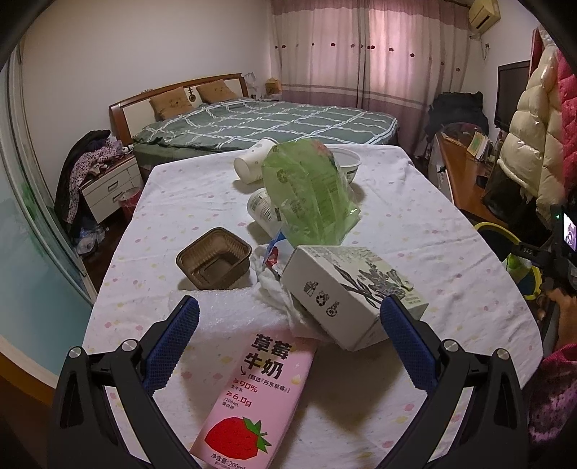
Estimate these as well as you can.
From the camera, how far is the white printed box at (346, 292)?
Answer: 0.122 m
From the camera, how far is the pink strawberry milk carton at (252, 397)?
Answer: 0.115 m
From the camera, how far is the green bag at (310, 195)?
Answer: 0.238 m
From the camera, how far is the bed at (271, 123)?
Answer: 1.516 m
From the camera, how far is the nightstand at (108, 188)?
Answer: 1.377 m
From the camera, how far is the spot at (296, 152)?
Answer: 0.241 m
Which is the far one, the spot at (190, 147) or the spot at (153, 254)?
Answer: The spot at (190, 147)
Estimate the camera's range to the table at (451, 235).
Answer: 0.280 m
